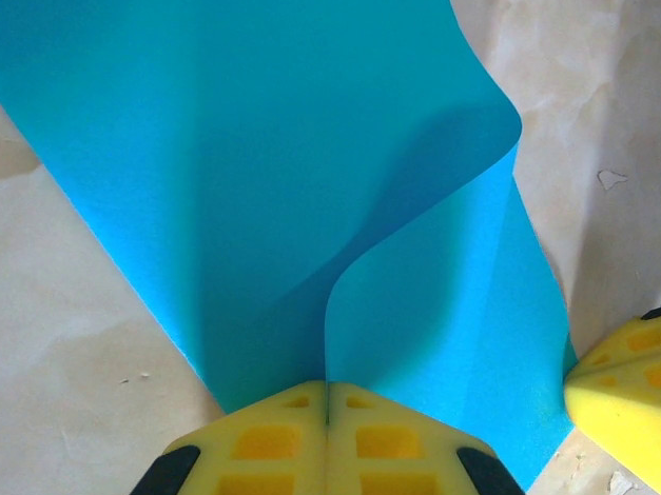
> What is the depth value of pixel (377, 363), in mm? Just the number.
100
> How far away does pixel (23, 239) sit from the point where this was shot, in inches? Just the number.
2.7
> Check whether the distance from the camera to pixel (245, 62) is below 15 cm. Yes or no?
Yes
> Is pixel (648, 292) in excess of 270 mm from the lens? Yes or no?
No
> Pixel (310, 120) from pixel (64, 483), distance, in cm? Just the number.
8.4
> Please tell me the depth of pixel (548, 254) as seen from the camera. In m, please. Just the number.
0.128
